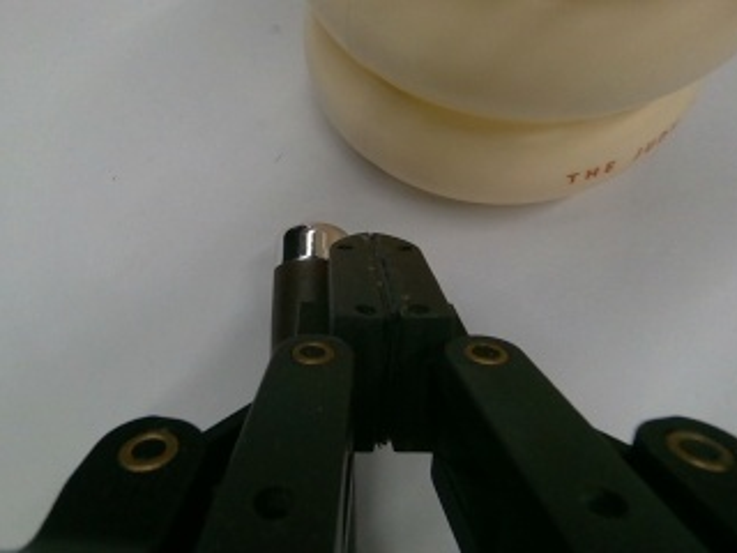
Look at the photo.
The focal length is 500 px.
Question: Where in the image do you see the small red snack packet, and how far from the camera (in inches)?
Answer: The camera can't see the small red snack packet from here.

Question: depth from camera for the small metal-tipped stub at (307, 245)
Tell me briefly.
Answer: Looks like 4.3 inches.

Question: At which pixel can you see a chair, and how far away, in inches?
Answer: I don't see any chair in this image.

